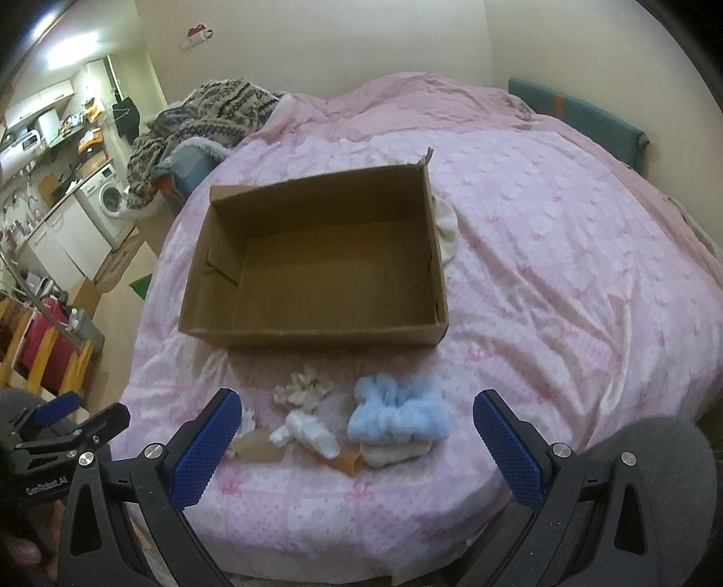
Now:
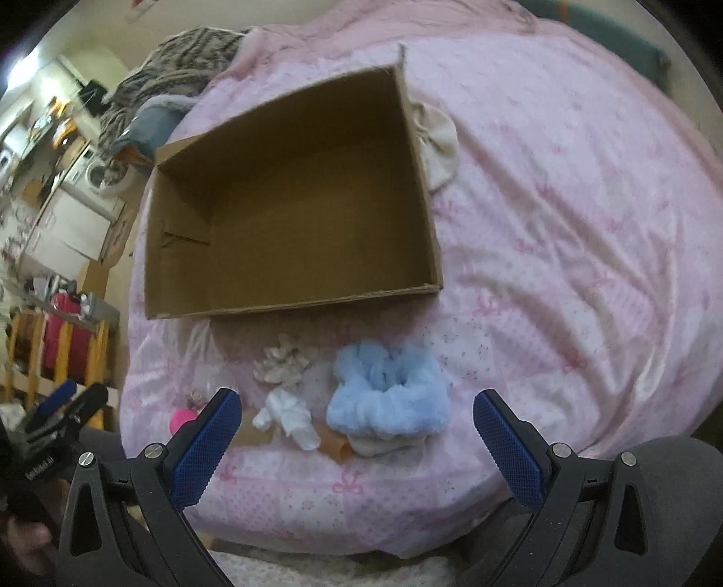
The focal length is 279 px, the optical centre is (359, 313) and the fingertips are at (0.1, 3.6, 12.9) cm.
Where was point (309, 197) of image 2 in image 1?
[336, 259]
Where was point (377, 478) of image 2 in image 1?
[386, 486]
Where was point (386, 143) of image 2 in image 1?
[405, 224]
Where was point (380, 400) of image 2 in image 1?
[397, 410]
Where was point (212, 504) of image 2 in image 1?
[209, 516]
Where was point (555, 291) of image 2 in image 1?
[529, 342]
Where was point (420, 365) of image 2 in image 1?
[427, 390]
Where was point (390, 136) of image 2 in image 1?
[410, 218]
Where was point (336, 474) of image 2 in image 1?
[348, 485]
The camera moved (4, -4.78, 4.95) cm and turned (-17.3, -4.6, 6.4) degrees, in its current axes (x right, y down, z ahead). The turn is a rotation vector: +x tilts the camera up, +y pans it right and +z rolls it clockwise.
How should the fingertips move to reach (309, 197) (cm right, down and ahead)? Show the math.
Match in image 1: (336, 259)
Lens distortion: too large to triangulate
Estimated depth ~ 28.3 cm
Right of the camera ~ -5.4 cm
Down from the camera ~ -12.7 cm
Offset = (right, down, depth) - fingertips = (-5.4, -12.7, 28.3) - (0.1, 3.6, 12.9) = (-5.5, -16.3, 15.4) cm
Between the fingers? no
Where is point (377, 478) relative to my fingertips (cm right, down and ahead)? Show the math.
Match in image 1: (386, 486)
Lens distortion: large, but it has little effect on this depth
Corrected for the turn = (386, 486) rotated by (17.3, 4.6, -6.4) degrees = (417, 382)
Shift in y = 382 - 478 = -96 px
Pixels from centre = 382 - 313 = 69 px
Depth = (focal length * move down - pixels from centre * move ahead) / shift = (279 * (-4.78) - 69 * 4.95) / (-96) = (-1333.62 - 341.55) / (-96) = -1675.17 / (-96) = 17.4 cm
Right of the camera ~ 1.3 cm
Down from the camera ~ 11.9 cm
Offset = (right, down, depth) - fingertips = (1.3, 11.9, 17.4) - (0.1, 3.6, 12.9) = (1.2, 8.3, 4.5) cm
Between the fingers? no
